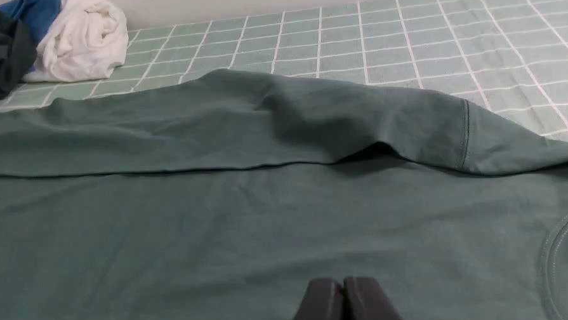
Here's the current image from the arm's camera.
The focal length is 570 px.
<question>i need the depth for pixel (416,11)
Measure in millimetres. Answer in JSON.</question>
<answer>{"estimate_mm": 692}</answer>
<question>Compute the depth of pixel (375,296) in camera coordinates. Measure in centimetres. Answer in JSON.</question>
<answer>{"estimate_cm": 10.3}</answer>
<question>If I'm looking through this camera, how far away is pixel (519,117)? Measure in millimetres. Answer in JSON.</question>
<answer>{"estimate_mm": 447}</answer>
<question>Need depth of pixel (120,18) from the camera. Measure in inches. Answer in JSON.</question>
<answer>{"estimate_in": 30.2}</answer>
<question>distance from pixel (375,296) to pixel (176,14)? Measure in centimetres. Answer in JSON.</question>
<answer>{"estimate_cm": 74.5}</answer>
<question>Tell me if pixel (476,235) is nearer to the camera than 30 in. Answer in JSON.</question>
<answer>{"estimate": true}</answer>
